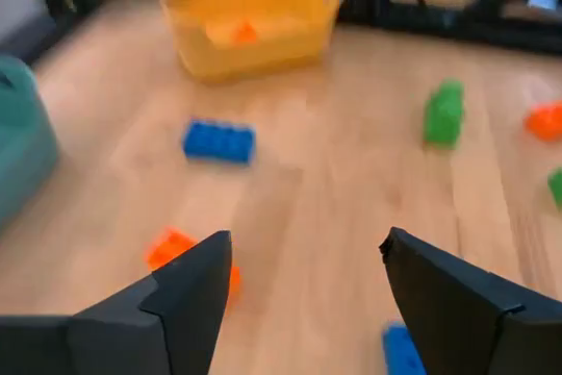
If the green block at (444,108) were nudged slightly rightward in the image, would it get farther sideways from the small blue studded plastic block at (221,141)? yes
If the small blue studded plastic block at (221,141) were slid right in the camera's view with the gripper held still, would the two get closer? yes
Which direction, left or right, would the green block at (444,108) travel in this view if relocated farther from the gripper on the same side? right
